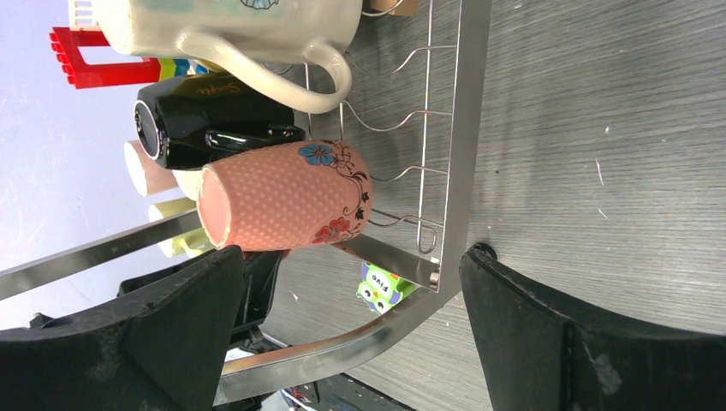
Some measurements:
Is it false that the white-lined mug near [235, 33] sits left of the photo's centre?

no

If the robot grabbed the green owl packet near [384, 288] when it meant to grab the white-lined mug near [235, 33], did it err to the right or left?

right

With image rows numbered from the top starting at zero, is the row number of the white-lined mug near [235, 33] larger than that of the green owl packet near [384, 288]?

no

